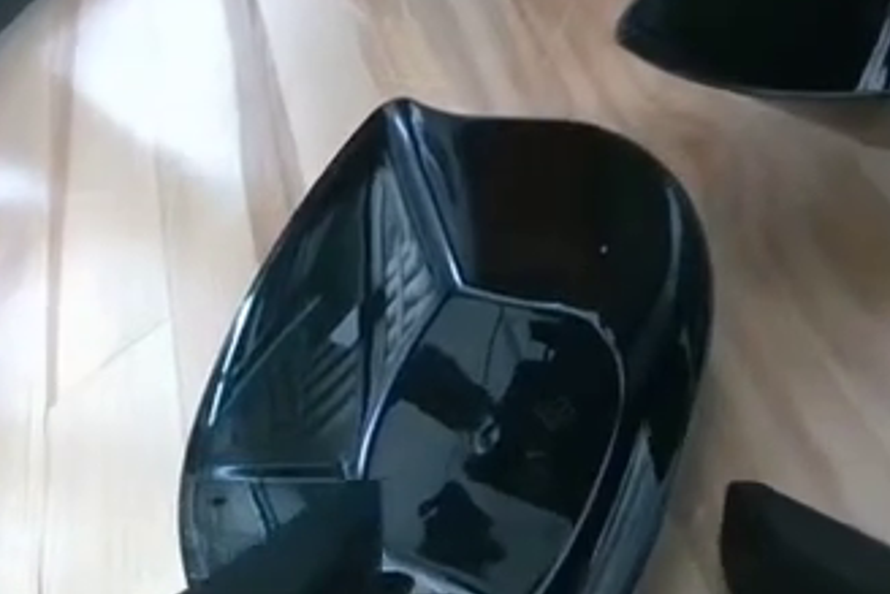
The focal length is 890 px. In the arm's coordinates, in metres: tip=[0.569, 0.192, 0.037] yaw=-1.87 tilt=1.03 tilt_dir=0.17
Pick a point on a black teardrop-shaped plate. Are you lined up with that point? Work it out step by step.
Black teardrop-shaped plate: pixel (459, 362)
Spot straight below the gripper: (548, 511)
Error right in the image ≈ -0.003 m
Error up in the image ≈ 0.015 m
Image right, in the arm's axes = (cos(yaw), sin(yaw)) = (cos(-1.87), sin(-1.87)) = (-0.295, -0.956)
Image up, in the arm's axes = (-sin(yaw), cos(yaw)) = (0.956, -0.295)
Move = error right × image right + error up × image up = -0.003 × (-0.295, -0.956) + 0.015 × (0.956, -0.295) = (0.015, -0.002) m
New position = tip + move = (0.569, 0.192) + (0.015, -0.002) = (0.584, 0.190) m
Length of the move = √(0.015² + (-0.002)²) = 0.015 m
Lined up (within 0.02 m)? 0.015 < 0.02, so yes
